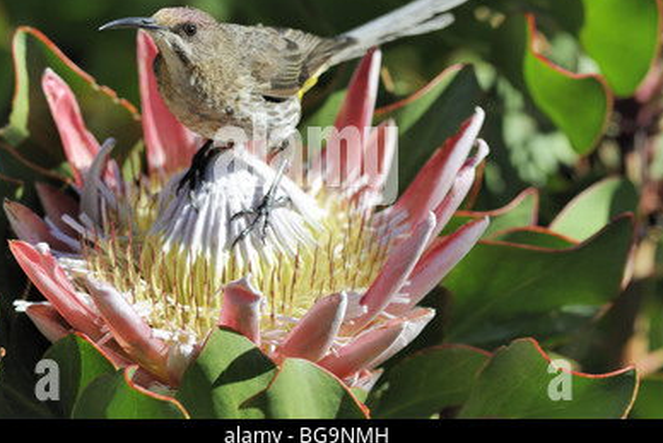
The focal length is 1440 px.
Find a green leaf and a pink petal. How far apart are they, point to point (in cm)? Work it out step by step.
Green leaf: at (535, 288), depth ≈ 70.5 cm
Pink petal: at (159, 118), depth ≈ 75.3 cm
Gap across the image ≈ 20.8 cm
Depth gap = 75.3 − 70.5 = 4.8 cm
Straight-line distance = √(gap across the image² + depth gap²) = √(20.8² + 4.8²) = 21.3 cm
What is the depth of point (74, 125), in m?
0.726
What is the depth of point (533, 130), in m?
0.870
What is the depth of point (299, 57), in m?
0.757
